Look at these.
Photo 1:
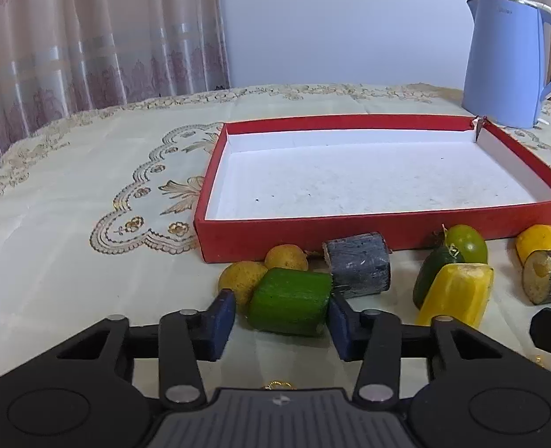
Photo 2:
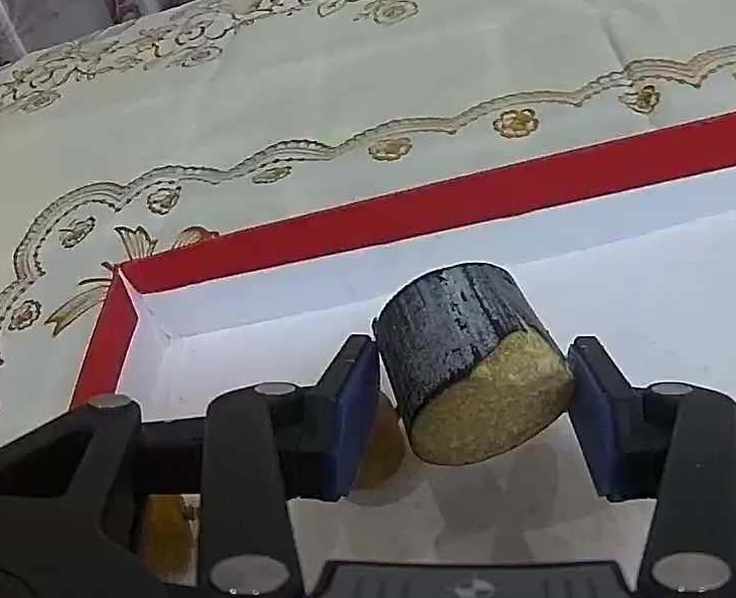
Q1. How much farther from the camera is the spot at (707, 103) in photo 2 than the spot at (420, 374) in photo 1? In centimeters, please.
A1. 13.6

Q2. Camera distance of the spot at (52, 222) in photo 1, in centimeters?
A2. 27.3

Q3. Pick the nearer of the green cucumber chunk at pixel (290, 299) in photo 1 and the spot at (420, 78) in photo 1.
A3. green cucumber chunk at pixel (290, 299) in photo 1

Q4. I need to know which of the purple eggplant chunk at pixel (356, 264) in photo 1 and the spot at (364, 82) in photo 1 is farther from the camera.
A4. spot at (364, 82) in photo 1

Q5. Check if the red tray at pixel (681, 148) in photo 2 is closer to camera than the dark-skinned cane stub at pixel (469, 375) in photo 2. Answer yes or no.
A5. no

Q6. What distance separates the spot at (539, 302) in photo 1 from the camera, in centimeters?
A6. 15.6

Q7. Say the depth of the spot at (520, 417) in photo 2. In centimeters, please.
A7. 13.4

